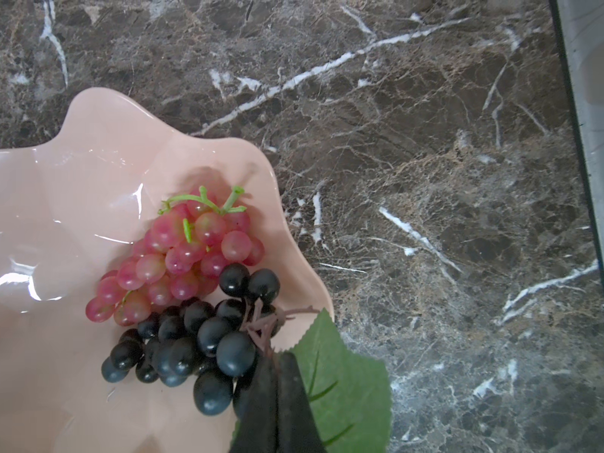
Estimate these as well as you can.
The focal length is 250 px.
Input: What's the depth of the surface at x=333, y=287 in this frame?
A: 626 mm
B: 368 mm
C: 1064 mm
D: 217 mm
Output: D: 217 mm
Input: Next, the distance between the fruit bowl at x=14, y=235 and the surface at x=106, y=127.
A: 54 mm
B: 97 mm
Output: B: 97 mm
Input: I want to know how far the surface at x=519, y=279 is from the camera.
A: 235 mm
B: 501 mm
Output: A: 235 mm
Input: Camera-wise, the surface at x=106, y=127 or the surface at x=446, y=73, which is closer?
A: the surface at x=446, y=73
B: the surface at x=106, y=127
Output: B: the surface at x=106, y=127
Input: Let me know the depth of the surface at x=248, y=366.
A: 726 mm
B: 114 mm
C: 392 mm
D: 211 mm
Output: B: 114 mm
Input: Report the depth value at the fruit bowl at x=14, y=235.
A: 296 mm
B: 153 mm
C: 572 mm
D: 79 mm
Output: B: 153 mm
Input: How far away from the viewer does the surface at x=193, y=179 sit?
A: 66 mm
B: 105 mm
C: 41 mm
D: 167 mm
Output: D: 167 mm
Input: What's the as-the-crow-flies distance from the surface at x=333, y=287 to the surface at x=519, y=279?
A: 92 mm
B: 159 mm
Output: B: 159 mm
